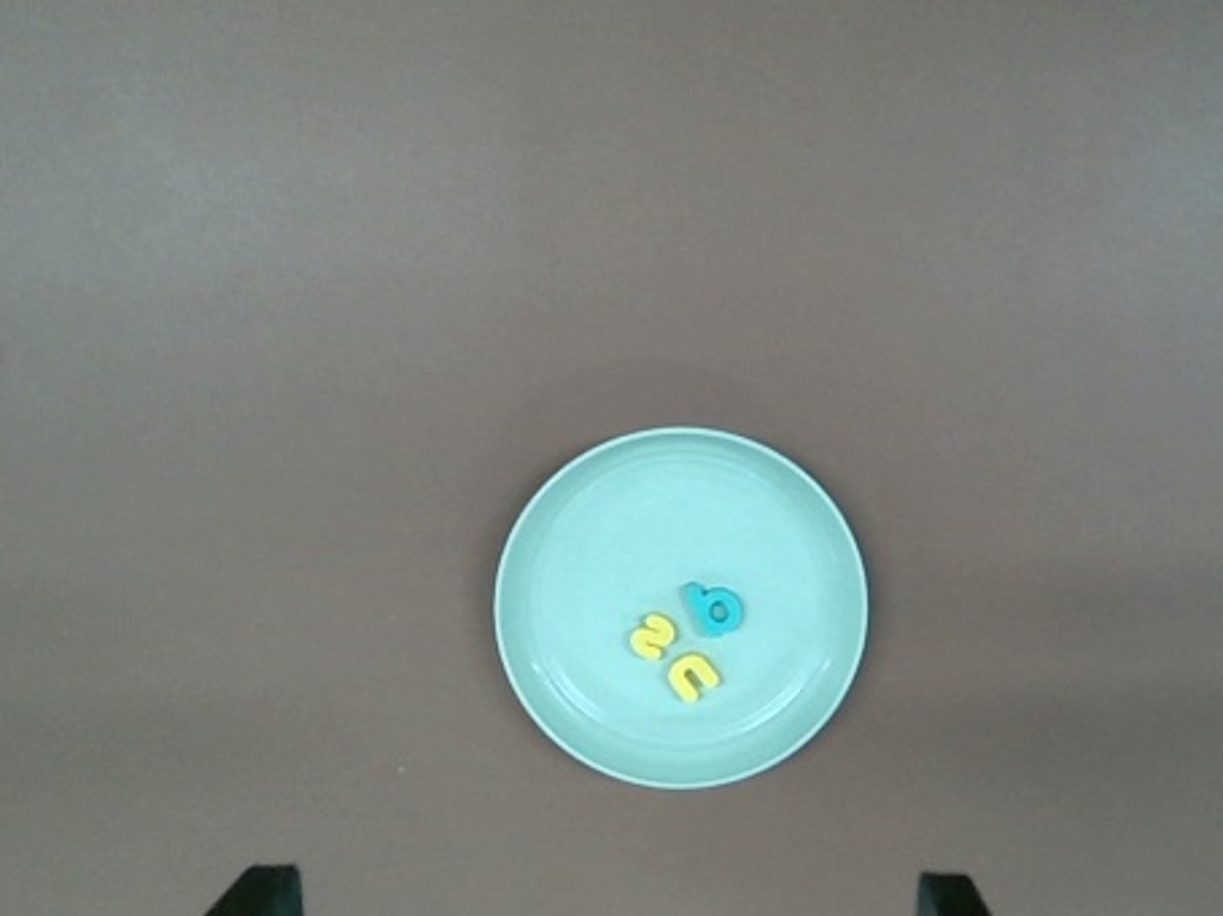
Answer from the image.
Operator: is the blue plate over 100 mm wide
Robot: Yes.
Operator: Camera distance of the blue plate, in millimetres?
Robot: 573
